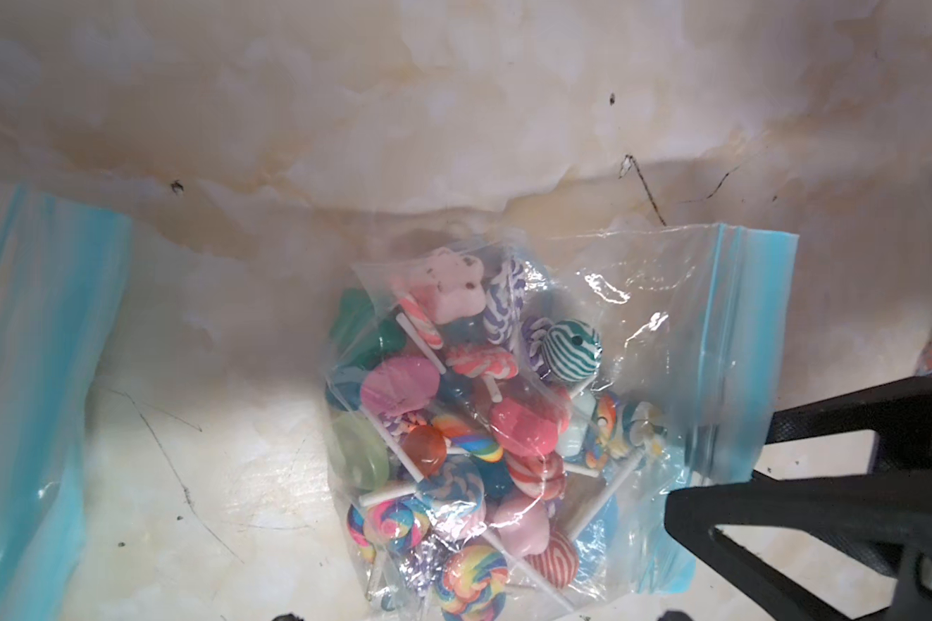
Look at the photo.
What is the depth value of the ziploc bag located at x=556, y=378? I'd estimate 0.156 m.
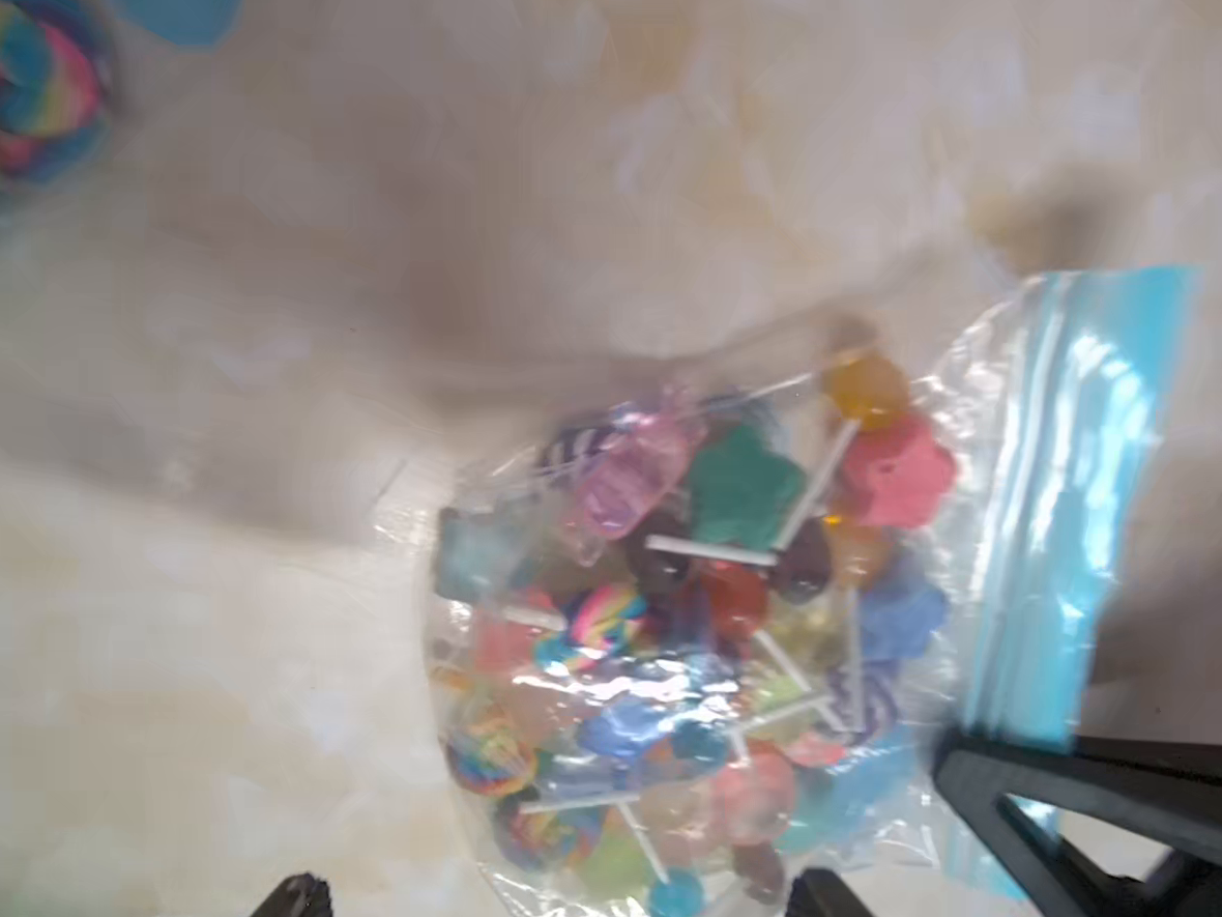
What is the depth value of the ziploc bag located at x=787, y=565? I'd estimate 0.136 m.
